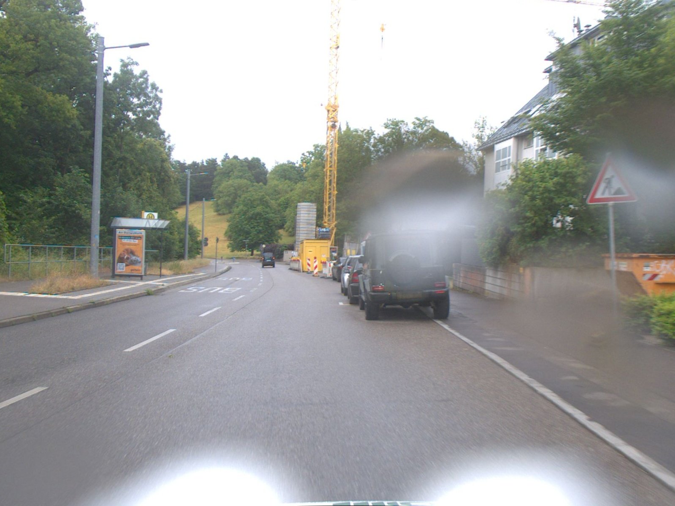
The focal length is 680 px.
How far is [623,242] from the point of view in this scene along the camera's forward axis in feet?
60.3

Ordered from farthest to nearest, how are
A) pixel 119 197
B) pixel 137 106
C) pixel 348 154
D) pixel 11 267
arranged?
1. pixel 348 154
2. pixel 137 106
3. pixel 119 197
4. pixel 11 267

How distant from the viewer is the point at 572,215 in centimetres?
1914

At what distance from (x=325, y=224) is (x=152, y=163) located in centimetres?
2566

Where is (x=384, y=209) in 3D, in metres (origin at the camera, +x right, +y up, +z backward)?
(5.52, 4.83, -79.54)

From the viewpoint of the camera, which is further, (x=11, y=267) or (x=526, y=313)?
(x=11, y=267)

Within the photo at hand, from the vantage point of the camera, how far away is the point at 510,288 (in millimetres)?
20395

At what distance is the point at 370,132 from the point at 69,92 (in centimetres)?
3575

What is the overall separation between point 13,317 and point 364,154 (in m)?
64.3

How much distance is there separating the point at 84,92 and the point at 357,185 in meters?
38.6

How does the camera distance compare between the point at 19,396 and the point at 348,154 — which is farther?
the point at 348,154

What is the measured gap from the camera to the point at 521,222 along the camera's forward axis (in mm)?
18592

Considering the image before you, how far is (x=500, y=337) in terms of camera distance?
12161 millimetres

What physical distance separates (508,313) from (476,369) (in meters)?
7.49

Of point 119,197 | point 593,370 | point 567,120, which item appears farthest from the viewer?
point 119,197

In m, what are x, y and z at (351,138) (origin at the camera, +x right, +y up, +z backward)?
(1.59, 12.59, -78.54)

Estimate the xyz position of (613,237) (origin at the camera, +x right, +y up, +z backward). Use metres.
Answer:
(7.57, 0.41, -18.53)

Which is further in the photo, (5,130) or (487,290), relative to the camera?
(5,130)

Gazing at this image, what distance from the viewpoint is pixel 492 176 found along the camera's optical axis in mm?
44921

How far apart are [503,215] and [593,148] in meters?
3.14

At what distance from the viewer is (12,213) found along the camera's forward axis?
33.2m

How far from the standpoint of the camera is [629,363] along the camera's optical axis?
9092 mm

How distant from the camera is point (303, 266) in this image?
65576 mm
